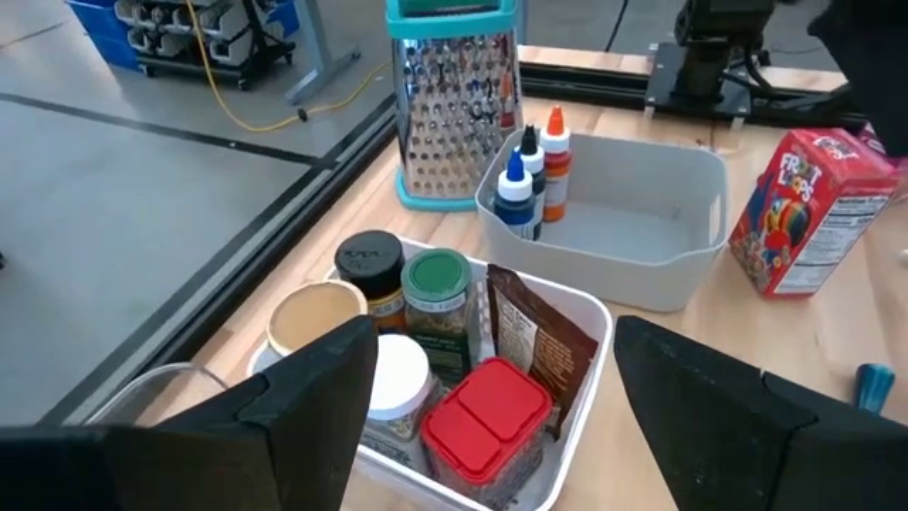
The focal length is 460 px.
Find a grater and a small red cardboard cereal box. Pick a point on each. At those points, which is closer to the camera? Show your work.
Grater: pixel (451, 36), depth ≈ 39.0 cm
Small red cardboard cereal box: pixel (827, 182), depth ≈ 32.0 cm
Comparison: 32.0 < 39.0
Closer: small red cardboard cereal box
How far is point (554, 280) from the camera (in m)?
0.403
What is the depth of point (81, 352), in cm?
148.1
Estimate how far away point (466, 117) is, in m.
0.443
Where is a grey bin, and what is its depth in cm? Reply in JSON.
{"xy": [634, 242], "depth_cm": 44.8}
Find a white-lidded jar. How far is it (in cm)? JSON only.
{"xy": [405, 383], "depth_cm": 23.4}
